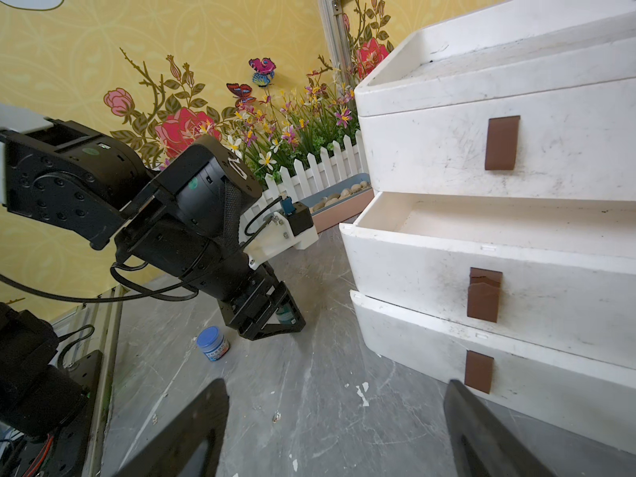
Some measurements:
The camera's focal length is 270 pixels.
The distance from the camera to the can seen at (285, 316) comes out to 36.3 centimeters.
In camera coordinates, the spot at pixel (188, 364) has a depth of 37.9 centimeters.
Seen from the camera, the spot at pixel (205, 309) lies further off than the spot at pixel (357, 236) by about 23.0 centimeters.
